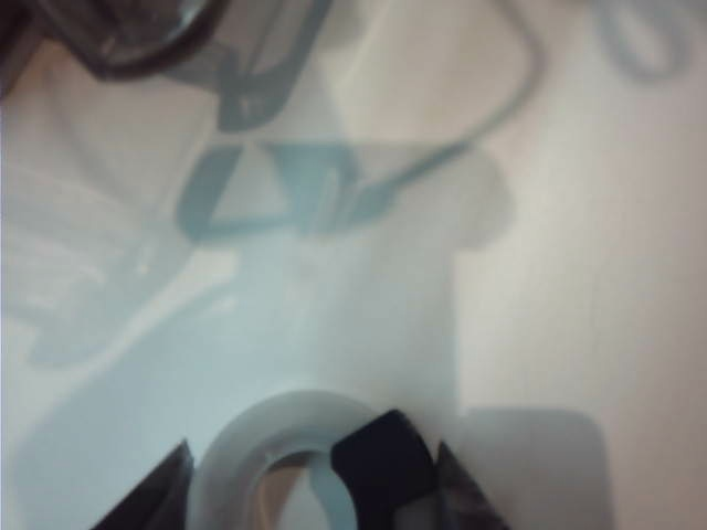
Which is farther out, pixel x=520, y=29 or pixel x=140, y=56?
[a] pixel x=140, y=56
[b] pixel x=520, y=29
b
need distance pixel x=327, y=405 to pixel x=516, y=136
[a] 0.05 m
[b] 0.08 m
b
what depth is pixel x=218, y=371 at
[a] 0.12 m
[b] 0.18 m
a
